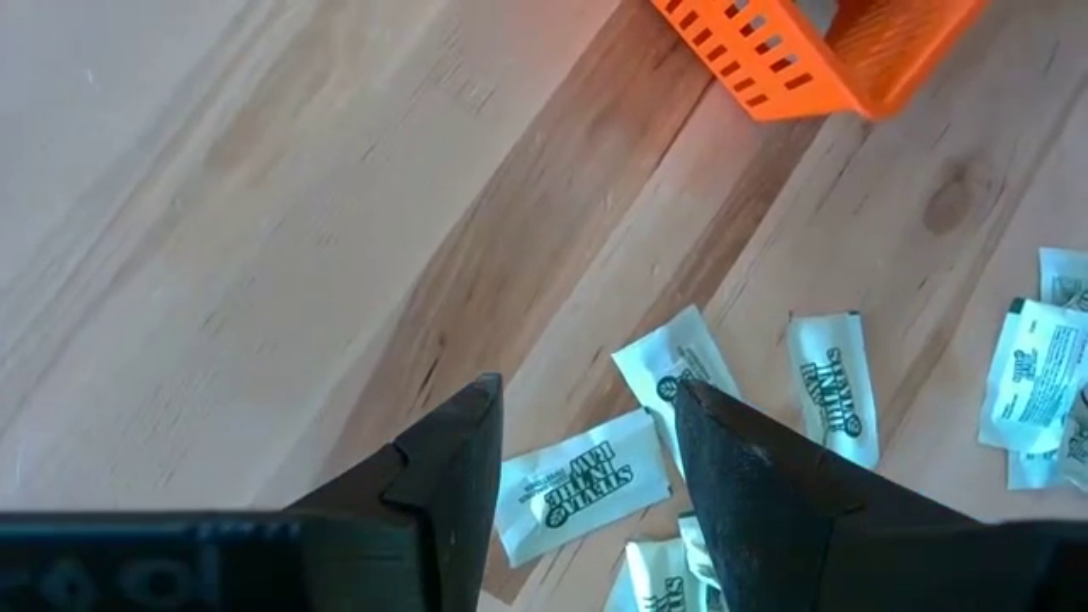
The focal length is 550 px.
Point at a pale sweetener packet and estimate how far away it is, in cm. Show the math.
Position in the image: (1037, 368)
Endpoints: (1017, 451), (1054, 306)
Size in the image = sqrt((1054 - 1017)^2 + (451 - 306)^2) = 150 px
Actual size: about 6.2 cm
Depth = focal length * actual size / size in the image = 550 * 6.2 / 150 = 22.7 cm
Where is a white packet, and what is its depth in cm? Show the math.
Position in the image: (590, 478)
Endpoints: (561, 444), (597, 527)
Size in the image = sqrt((597 - 561)^2 + (527 - 444)^2) = 90 px
Actual size: about 3.2 cm
Depth = focal length * actual size / size in the image = 550 * 3.2 / 90 = 19.6 cm
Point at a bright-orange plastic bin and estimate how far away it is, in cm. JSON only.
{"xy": [794, 73], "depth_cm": 15.9}
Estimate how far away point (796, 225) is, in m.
0.21
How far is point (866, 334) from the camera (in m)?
0.21
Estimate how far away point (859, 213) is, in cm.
21.4
